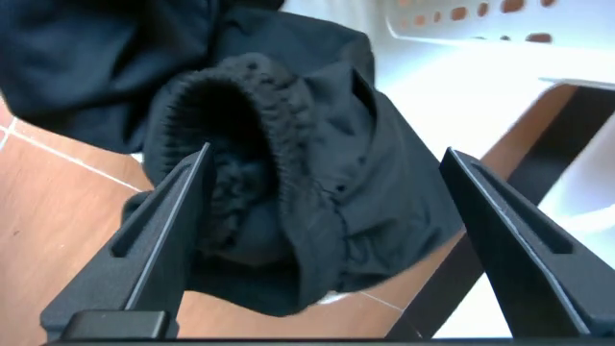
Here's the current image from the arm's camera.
Distance of the point at (84,58) from the lens? (Unit: centimeters) Answer: 17.4 cm.
Distance between the point at (571,117) and the point at (100,49) please
(Unit: centimeters) Answer: 84.8 cm.
Guess how far the point at (100,49) is from the lens. (Unit: centimeters) Answer: 17.7 cm.
The point at (306,323) and the point at (371,234): which one is nearer to the camera? Answer: The point at (371,234).
What is the direct line distance between the point at (371,234) and the point at (571,156)? (Unit: centimeters) Answer: 65.8 cm.
What distance separates the point at (504,147) from the camera? (Unit: centimeters) Answer: 68.8 cm.
what depth is the point at (571,156) at
(Unit: centimeters) Answer: 63.0 cm.
